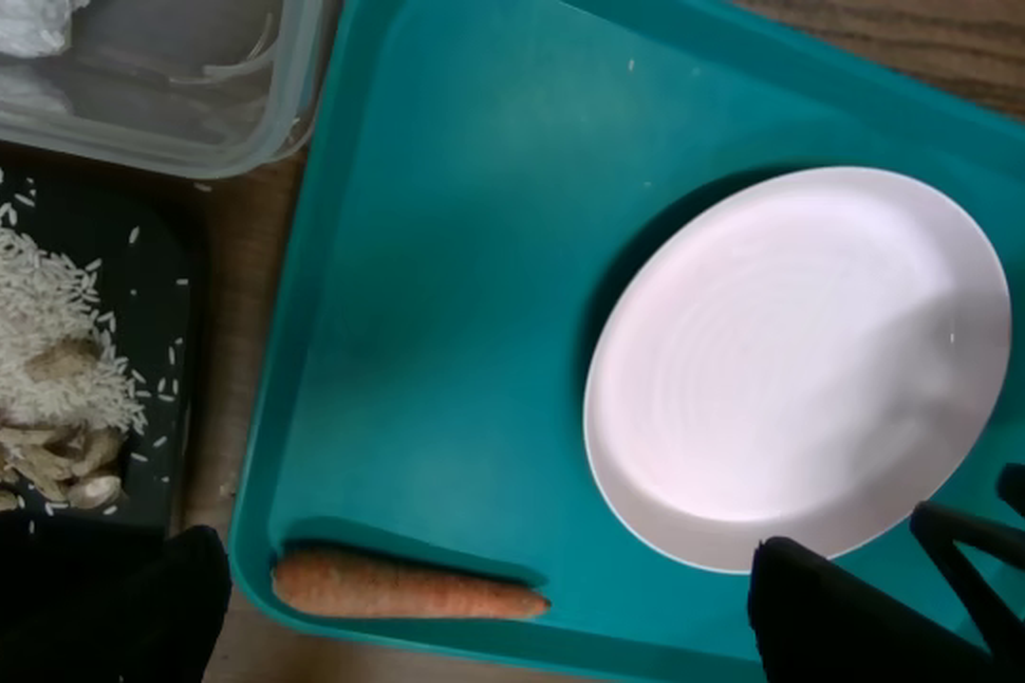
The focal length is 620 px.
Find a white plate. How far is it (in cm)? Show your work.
Pixel: (796, 380)
Edge pixels: (635, 532), (959, 208)
Span in pixels = sqrt((959 - 635)^2 + (532 - 208)^2) = 458 px
Real span: about 19.1 cm
Distance from the camera = focal length * real span / span in pixels = 620 * 19.1 / 458 = 25.9 cm
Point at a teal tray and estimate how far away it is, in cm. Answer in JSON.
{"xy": [541, 124], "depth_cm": 23.0}
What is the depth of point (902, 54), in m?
0.235
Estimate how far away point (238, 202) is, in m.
0.231
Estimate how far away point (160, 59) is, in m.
0.209
